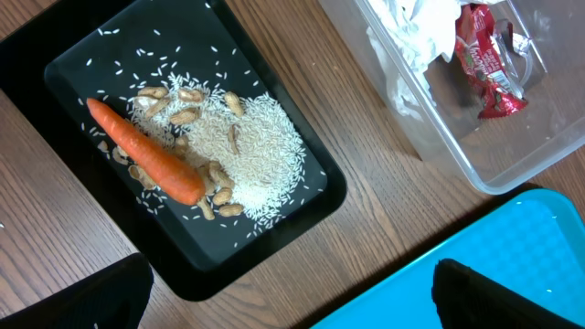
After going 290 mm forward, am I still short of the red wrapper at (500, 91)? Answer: no
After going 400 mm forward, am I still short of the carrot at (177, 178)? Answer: no
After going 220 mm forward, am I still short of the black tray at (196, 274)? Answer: no
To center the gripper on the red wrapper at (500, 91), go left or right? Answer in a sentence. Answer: To center on the red wrapper at (500, 91), the arm must translate right.
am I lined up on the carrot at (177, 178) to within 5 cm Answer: no
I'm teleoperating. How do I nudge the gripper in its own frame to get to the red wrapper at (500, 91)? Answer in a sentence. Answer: Shift 171 mm to the right, 20 mm up and 174 mm forward.
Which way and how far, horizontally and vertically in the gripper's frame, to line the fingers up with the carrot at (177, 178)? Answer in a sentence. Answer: It's 103 mm to the left and 54 mm down in the gripper's frame.
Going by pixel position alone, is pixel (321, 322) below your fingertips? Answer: Yes.
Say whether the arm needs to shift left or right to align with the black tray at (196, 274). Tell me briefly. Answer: The black tray at (196, 274) lies to the gripper's left.
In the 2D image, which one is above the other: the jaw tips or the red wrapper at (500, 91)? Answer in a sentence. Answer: In the 2D image, the red wrapper at (500, 91) is above the jaw tips.
